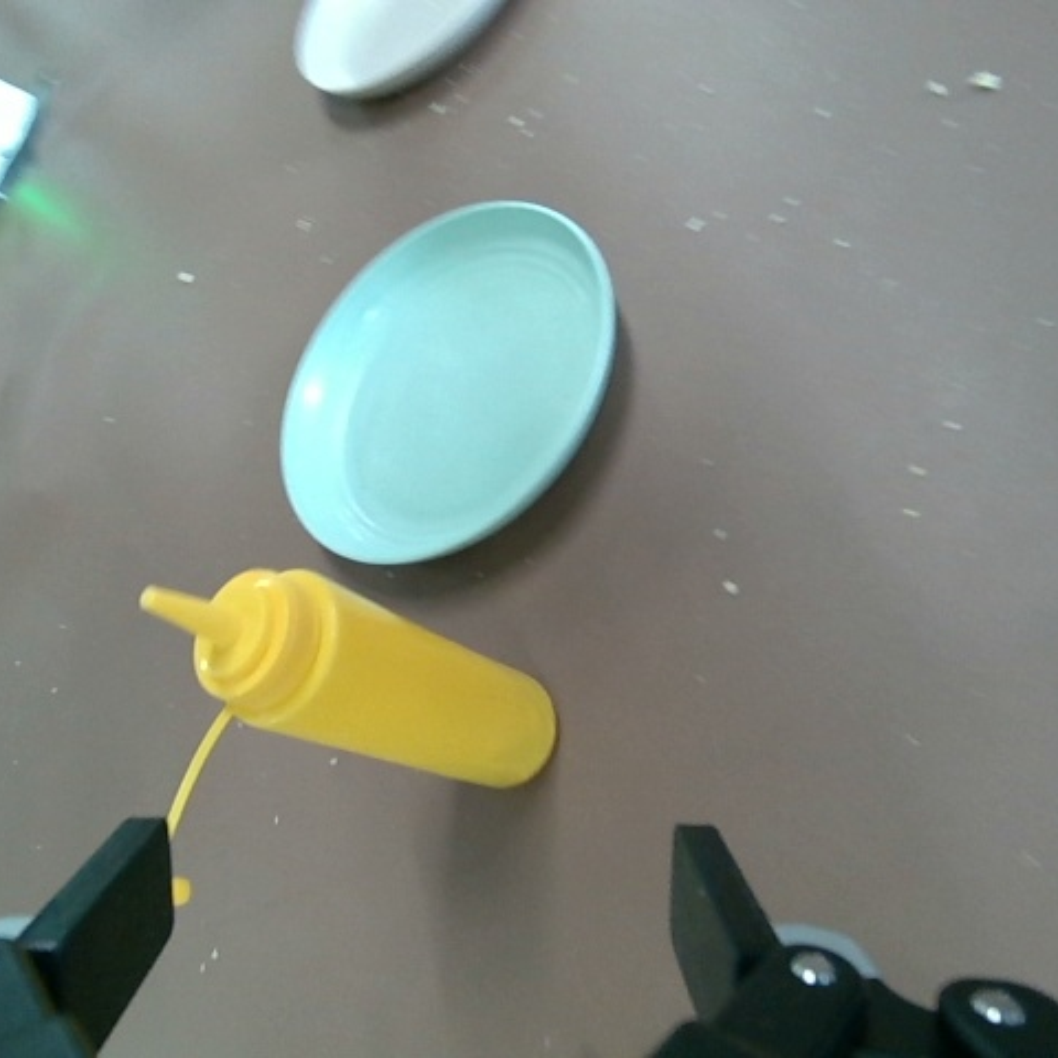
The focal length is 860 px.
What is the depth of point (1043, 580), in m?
0.263
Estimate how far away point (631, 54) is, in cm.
45.9
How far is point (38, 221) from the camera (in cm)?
88.6
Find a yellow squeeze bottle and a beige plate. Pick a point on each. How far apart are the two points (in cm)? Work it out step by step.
Yellow squeeze bottle: pixel (371, 695), depth ≈ 24.1 cm
Beige plate: pixel (395, 40), depth ≈ 56.9 cm
Difference in the image plane ≈ 37.8 cm
Depth difference = 56.9 - 24.1 = 32.8 cm
Distance = √(difference in the image plane² + depth difference²) = √(37.8² + 32.8²) = 50.0 cm
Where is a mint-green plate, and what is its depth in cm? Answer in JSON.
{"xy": [448, 382], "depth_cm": 44.2}
